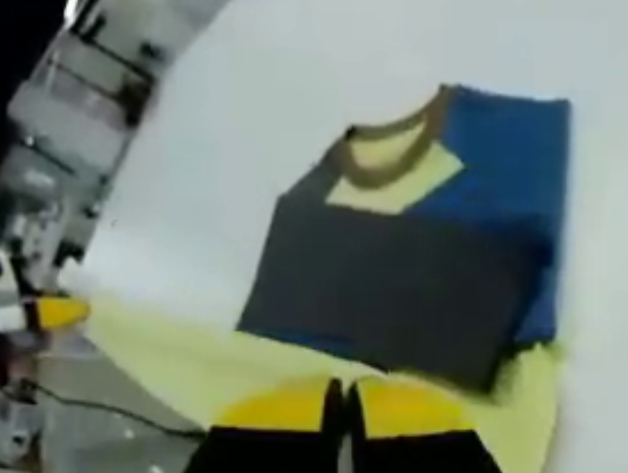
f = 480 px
Q1. When you look at this photo, can you tell me which of the two, point <451, 387> or point <471, 211>, is positioned farther away from the camera that took it?
A1. It would be point <471, 211>.

Q2. How far back from point <243, 26> is point <7, 439> along the optical axis? I need it in cm.
A2. 294.5 cm.

Q3. Give the depth of point <12, 202> relative to the camera. I need it in cm.
A3. Estimated at 526.9 cm.

Q4. Report the depth value at point <167, 250>. I need it in cm.
A4. I'd estimate 84.8 cm.

Q5. Could you estimate how far point <266, 231> is from the camera? I need it in cm.
A5. About 54.1 cm from the camera.

Q6. If you measured straight from point <451, 387> to point <12, 202> with a ruler, what would you get? I need it in cm.
A6. The distance is about 635.3 cm.

